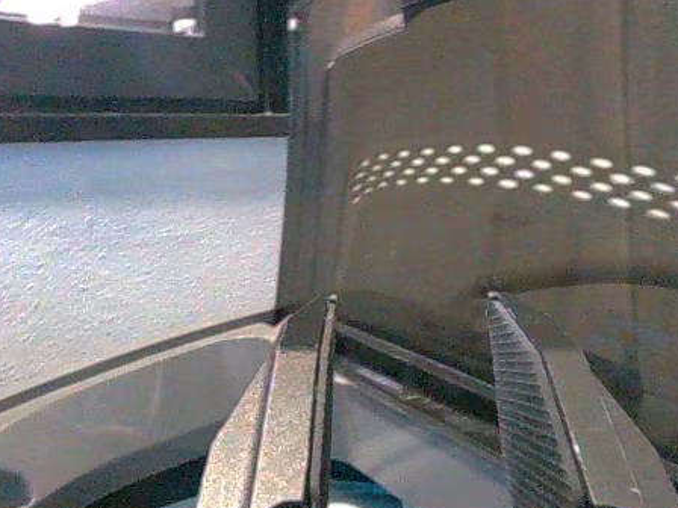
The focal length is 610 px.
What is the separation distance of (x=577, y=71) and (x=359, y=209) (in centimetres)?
19.0

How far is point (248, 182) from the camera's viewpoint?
0.646 metres

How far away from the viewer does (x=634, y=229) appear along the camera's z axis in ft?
0.938

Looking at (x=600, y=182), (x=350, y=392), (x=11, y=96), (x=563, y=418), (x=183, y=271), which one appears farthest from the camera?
(x=183, y=271)

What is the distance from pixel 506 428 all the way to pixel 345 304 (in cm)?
36.9

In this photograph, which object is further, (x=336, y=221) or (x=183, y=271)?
(x=183, y=271)

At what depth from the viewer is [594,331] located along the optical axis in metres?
0.310

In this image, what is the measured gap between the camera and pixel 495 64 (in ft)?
1.082

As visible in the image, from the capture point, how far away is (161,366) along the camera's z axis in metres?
0.453

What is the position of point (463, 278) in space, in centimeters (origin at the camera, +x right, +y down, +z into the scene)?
(7.7, 1.5, 37.6)

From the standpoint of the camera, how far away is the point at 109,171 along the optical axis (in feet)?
1.821

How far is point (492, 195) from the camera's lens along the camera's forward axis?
349 millimetres

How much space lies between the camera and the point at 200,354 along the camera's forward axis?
469 mm

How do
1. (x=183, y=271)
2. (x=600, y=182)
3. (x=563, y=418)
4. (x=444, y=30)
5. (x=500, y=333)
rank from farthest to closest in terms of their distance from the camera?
(x=183, y=271), (x=444, y=30), (x=600, y=182), (x=500, y=333), (x=563, y=418)

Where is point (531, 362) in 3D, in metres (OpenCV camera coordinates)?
(0.027, 0.015, 0.086)

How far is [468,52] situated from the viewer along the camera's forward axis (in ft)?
1.124

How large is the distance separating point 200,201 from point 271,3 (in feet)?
0.740

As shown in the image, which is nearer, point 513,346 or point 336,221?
point 513,346

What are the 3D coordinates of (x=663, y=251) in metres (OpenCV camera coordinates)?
(0.150, -0.001, 0.277)

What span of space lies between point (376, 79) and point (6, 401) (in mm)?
325

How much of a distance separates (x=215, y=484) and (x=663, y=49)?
0.273 metres

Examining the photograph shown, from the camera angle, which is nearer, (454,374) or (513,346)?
(513,346)
